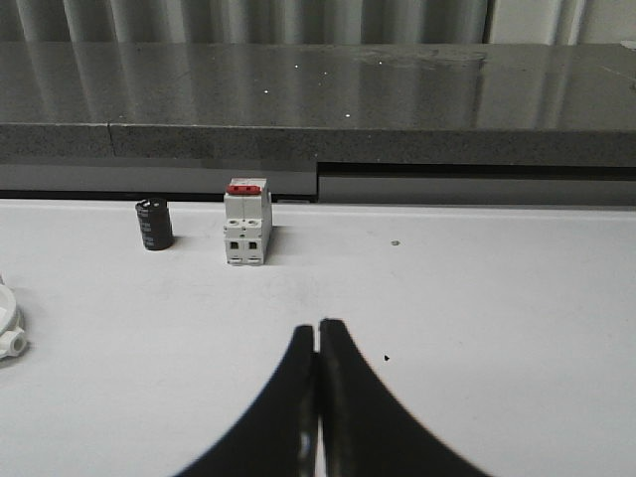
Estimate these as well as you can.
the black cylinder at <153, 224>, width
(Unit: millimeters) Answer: 29 millimeters
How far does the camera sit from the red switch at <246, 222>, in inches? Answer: 17.9 inches
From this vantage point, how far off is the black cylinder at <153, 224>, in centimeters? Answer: 47.9 centimeters
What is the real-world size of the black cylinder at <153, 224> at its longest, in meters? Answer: 0.051 meters
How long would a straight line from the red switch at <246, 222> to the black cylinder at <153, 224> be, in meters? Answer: 0.097 meters
